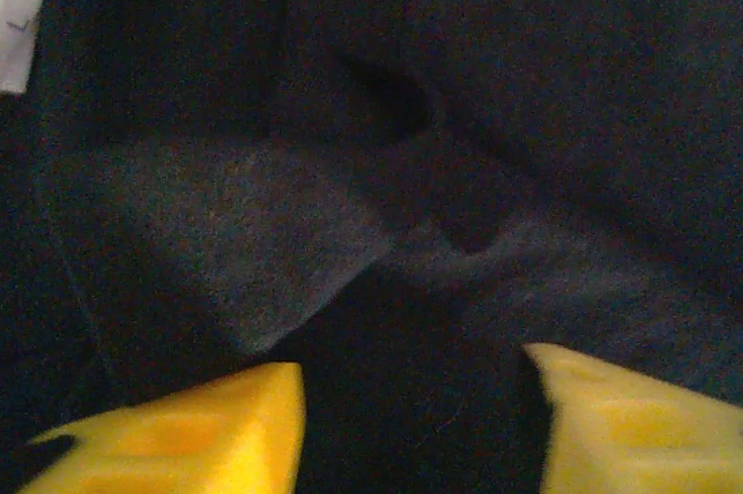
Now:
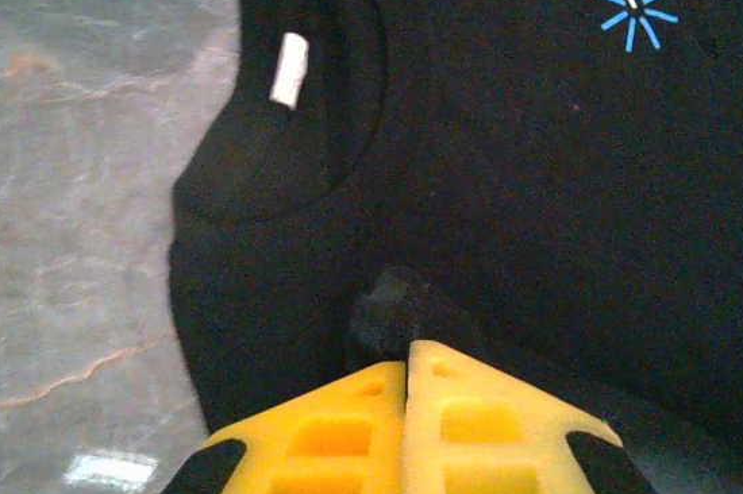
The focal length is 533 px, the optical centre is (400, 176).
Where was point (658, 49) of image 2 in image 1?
out of view
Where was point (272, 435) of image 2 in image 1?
on the gripper
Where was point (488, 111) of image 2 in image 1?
[598, 272]
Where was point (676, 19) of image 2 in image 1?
out of view
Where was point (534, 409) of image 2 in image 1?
on the gripper
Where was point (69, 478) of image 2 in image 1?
out of view
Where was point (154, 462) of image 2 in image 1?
out of view
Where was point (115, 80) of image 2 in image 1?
out of view
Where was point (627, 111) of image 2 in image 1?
out of view
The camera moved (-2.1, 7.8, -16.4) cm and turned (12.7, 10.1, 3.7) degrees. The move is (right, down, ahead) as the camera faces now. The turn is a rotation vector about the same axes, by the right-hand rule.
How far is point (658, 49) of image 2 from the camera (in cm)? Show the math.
In image 1: out of view, so can't triangulate
Estimated depth ≈ 30.6 cm
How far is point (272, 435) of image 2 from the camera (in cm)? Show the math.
In image 1: it moves with the camera, so can't triangulate
Estimated depth ≈ 6.5 cm
